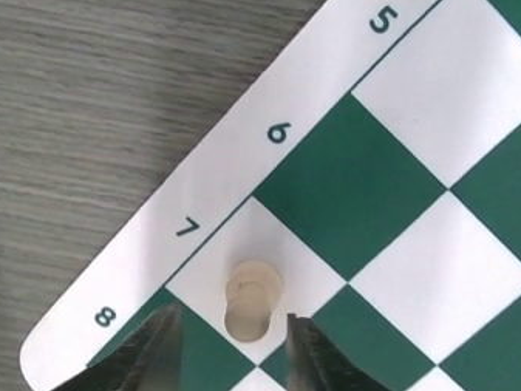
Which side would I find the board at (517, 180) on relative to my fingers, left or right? Right, I think.
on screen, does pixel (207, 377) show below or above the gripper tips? Pixel (207, 377) appears below the gripper tips in the 2D image.
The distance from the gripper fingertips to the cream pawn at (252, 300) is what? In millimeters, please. It measures 9 mm.
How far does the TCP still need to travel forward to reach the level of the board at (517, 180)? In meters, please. Close to 0.034 m.
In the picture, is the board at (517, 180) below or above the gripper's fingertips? The board at (517, 180) appears above the gripper's fingertips in the picture.
